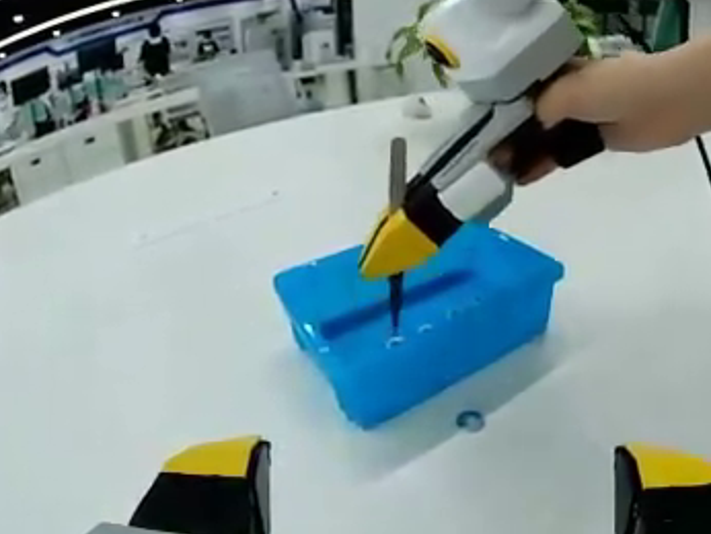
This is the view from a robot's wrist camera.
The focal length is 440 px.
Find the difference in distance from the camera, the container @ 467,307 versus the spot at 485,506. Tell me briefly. By about 48 millimeters.
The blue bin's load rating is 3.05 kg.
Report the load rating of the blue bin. The blue bin's load rating is 3.05 kg.
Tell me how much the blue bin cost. I can't tell the bin's price from the photo.
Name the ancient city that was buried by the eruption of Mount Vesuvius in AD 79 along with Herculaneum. Pompeii
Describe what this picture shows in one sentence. A hand operates a grey gripper with yellow and black jaws that holds a thin pointed tool over a blue plastic bin on a white table, with an office-like room behind.
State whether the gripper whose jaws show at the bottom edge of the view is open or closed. It is open, with its two jaws far apart.
